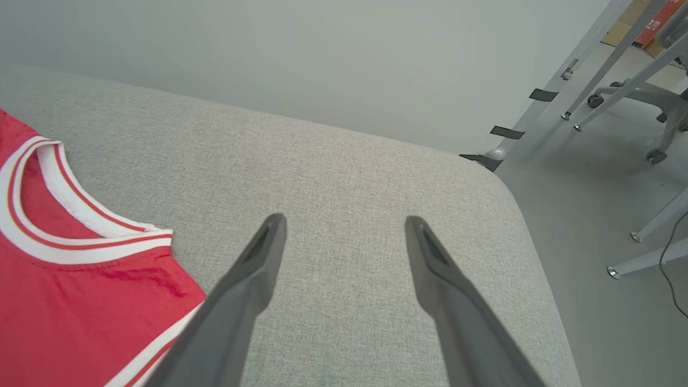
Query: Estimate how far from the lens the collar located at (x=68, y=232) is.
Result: 22.4 cm.
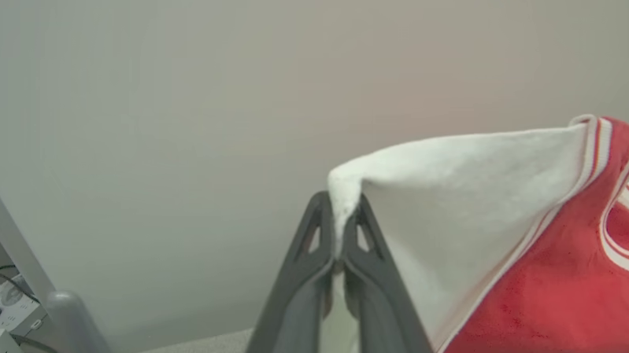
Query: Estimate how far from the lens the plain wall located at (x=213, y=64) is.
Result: 38.6 cm.
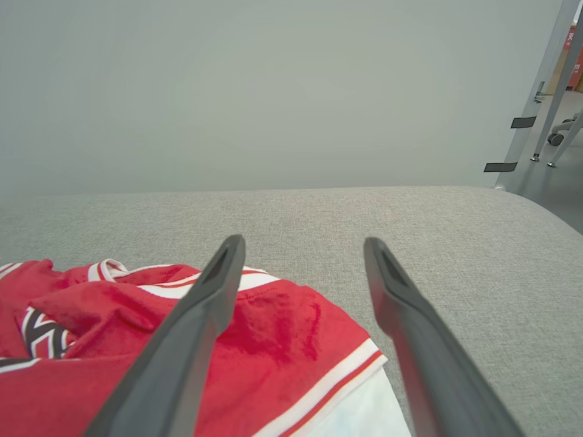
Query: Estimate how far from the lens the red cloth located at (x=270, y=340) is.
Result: 18.0 cm.
